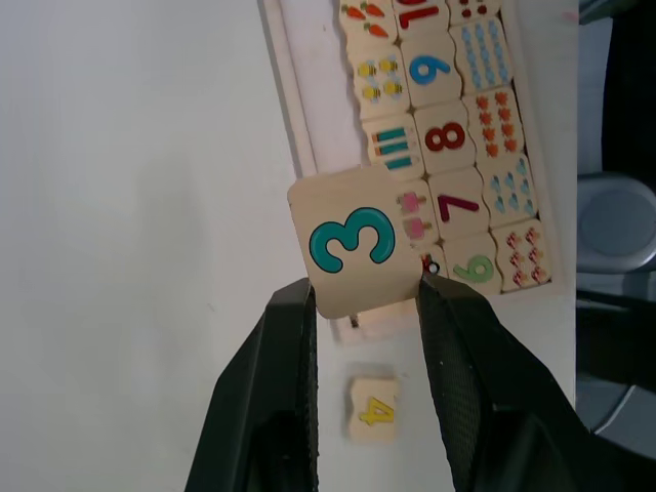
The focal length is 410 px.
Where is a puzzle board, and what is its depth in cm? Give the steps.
Pixel: (475, 120)
Edges: (297, 166), (535, 125)
Size in the image = √((535 - 297)² + (166 - 125)²) = 242 px
True size ≈ 13.2 cm
Depth = focal length · true size / size in the image = 410 · 13.2 / 242 = 22.4 cm
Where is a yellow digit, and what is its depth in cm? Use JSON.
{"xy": [379, 412], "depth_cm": 22.9}
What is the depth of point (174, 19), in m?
0.21
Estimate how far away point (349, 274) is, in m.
0.10
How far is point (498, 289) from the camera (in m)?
0.23
